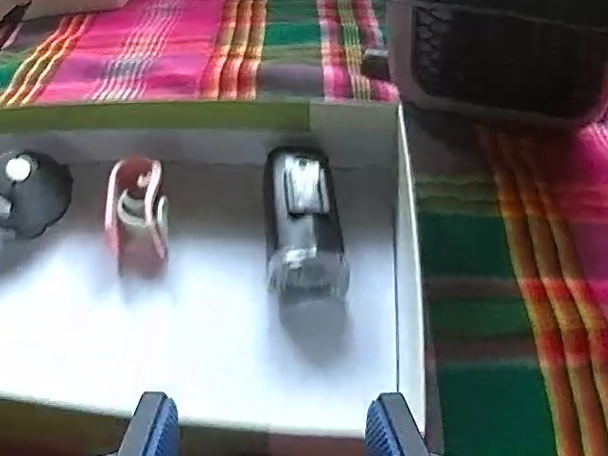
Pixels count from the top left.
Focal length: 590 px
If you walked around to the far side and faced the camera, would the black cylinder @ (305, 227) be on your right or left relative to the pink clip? left
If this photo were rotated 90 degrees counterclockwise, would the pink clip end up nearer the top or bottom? bottom
